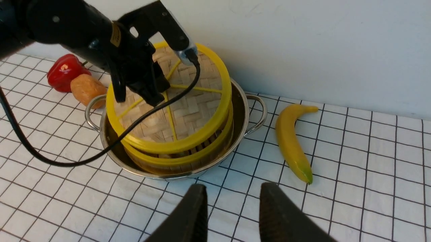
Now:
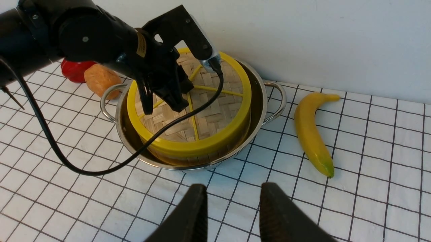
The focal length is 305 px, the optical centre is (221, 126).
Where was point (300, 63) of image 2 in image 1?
[281, 76]
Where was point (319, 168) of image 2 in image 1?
[298, 175]
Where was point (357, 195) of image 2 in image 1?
[334, 200]
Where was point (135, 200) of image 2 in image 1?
[119, 207]
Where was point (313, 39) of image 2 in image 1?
[292, 53]
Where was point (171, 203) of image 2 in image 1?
[155, 209]
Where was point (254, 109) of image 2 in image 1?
[236, 119]
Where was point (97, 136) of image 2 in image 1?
[82, 144]
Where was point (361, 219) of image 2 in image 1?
[338, 224]
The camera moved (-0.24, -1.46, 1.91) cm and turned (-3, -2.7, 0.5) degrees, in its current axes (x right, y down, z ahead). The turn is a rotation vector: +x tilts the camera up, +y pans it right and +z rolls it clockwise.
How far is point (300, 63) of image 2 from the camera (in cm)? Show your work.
In image 1: (281, 76)
Lens distortion: small
With the camera's turn undone = (281, 76) rotated by (3, 2.7, -0.5) degrees = (296, 58)
Disparity in y = 58 - 63 = -5 px, too small to triangulate
Depth ≈ 61.2 cm
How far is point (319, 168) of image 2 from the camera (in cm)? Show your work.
In image 1: (298, 175)
Lens distortion: small
With the camera's turn undone = (298, 175) rotated by (3, 2.7, -0.5) degrees = (313, 159)
Disparity in y = 159 - 168 = -9 px, too small to triangulate
Depth ≈ 52.2 cm
